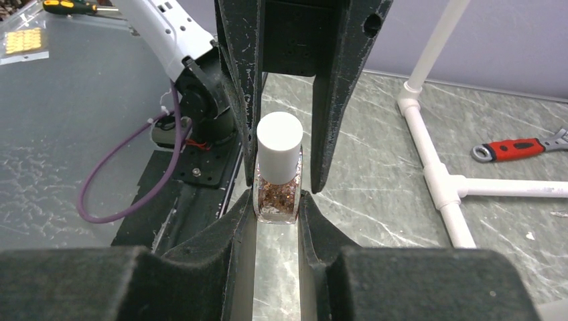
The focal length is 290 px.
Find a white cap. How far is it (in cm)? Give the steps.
Position in the image: (278, 130)
Opposite edges: (258, 148), (299, 148)
Size in the image = 299 - 258 = 41 px
Real size ≈ 1.4 cm
Distance from the camera = focal length · real size / size in the image = 290 · 1.4 / 41 = 9.9 cm
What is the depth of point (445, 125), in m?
0.54
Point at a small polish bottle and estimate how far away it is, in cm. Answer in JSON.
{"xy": [276, 185], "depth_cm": 11.9}
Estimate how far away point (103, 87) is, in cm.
52.5
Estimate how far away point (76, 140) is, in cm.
44.9
